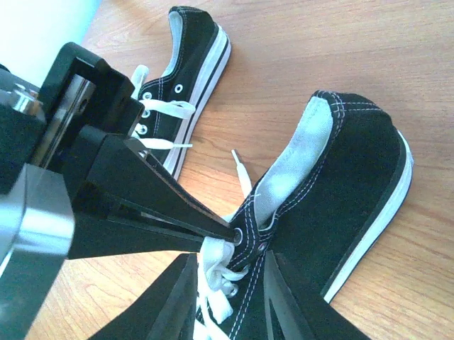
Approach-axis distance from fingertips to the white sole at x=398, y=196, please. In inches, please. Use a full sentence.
Measured along the approach axis, the fingertips are short of the white sole at x=398, y=196 by 2.2 in.
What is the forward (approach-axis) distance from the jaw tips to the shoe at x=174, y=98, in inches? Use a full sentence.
The along-axis distance from the fingertips to the shoe at x=174, y=98 works out to 8.1 in.
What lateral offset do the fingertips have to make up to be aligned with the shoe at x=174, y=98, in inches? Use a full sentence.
The sideways correction needed to align the end effector with the shoe at x=174, y=98 is 2.3 in left.
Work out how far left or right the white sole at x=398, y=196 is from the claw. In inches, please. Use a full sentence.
The lateral shift required before the jaws line up with the white sole at x=398, y=196 is 3.5 in right.
